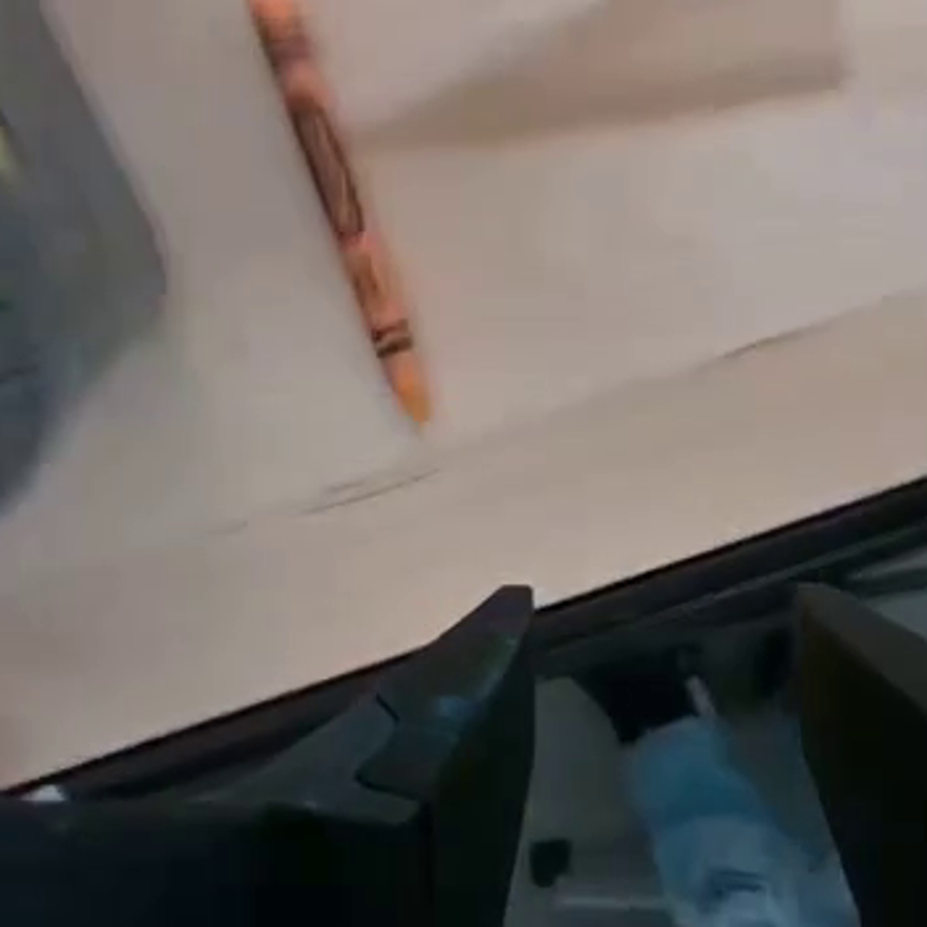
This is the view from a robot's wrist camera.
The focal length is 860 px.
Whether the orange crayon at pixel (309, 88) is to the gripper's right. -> No.
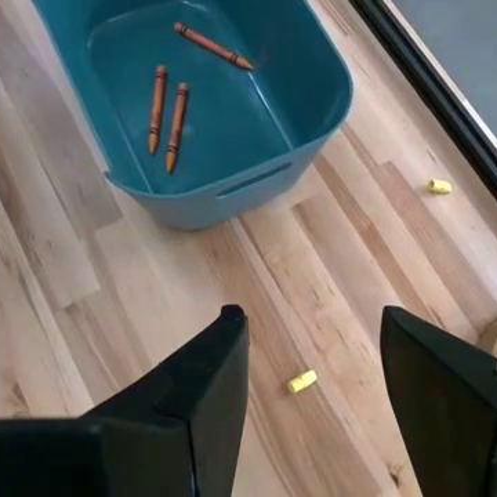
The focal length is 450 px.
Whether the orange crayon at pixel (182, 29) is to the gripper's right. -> No.
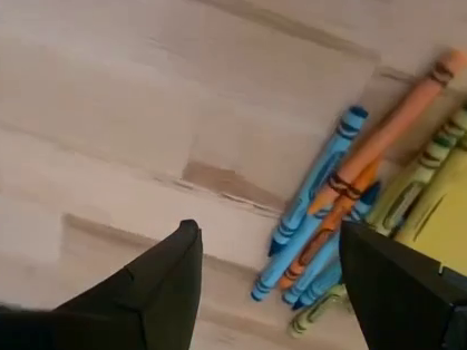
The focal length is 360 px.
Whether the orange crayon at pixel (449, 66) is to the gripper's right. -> Yes.
